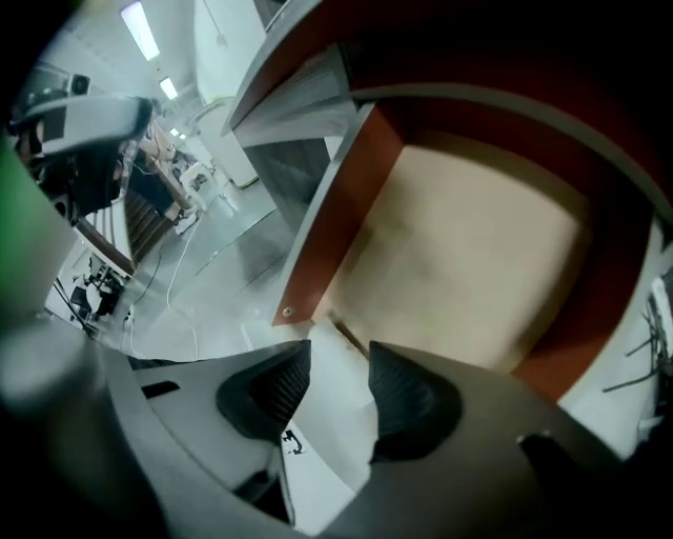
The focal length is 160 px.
Is the gap between the camera and the spot at pixel <250, 264> smaller than 140 centimetres?
Yes
Is the gap between the camera and the spot at pixel <207, 257> smaller than 110 centimetres?
Yes
Is the gap between the camera and the spot at pixel <301, 197> smaller than 50 centimetres?
No
Is the gap between the camera and the spot at pixel <413, 358> smaller than 3.1 centimetres?
No
Is the gap between the camera and the spot at pixel <197, 332> smaller than 140 centimetres?
Yes
Is the gap between the camera and the spot at pixel <244, 300> smaller than 100 centimetres?
Yes
How far back from the lens is the spot at pixel <229, 164>?
98.7 centimetres
